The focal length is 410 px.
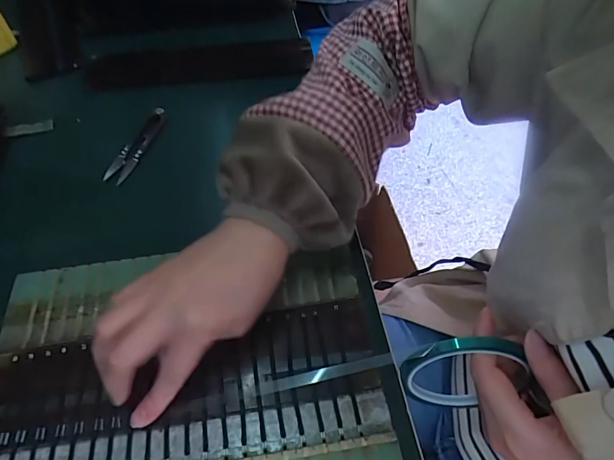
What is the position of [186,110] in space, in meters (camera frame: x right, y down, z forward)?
(-0.153, -0.151, 0.514)

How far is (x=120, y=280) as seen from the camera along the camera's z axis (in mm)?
322

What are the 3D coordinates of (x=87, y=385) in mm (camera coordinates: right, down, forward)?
(-149, 106, 277)

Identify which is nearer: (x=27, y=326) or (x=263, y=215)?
(x=263, y=215)

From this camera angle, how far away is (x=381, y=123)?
12.27 inches

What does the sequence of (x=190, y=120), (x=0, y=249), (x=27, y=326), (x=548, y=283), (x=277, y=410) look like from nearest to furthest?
(x=548, y=283), (x=277, y=410), (x=27, y=326), (x=0, y=249), (x=190, y=120)

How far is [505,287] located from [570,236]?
68 millimetres

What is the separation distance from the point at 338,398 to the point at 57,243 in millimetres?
276

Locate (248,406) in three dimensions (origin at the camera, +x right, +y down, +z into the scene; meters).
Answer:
(-0.039, 0.116, 0.269)

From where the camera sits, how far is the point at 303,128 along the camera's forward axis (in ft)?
0.931

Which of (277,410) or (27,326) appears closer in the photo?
(277,410)

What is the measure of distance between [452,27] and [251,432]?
30.3 cm

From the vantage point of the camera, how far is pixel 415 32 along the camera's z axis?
0.996ft

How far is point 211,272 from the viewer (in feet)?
0.814

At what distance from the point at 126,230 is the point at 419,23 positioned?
327mm

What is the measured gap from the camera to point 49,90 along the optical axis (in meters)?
0.450

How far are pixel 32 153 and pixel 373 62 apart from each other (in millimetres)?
346

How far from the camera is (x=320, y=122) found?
0.941 feet

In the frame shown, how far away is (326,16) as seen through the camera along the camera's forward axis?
939mm

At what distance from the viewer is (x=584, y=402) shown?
20.5cm

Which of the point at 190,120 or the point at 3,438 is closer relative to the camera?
the point at 3,438

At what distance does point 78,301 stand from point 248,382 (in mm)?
149

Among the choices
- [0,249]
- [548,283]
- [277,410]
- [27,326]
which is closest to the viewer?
[548,283]
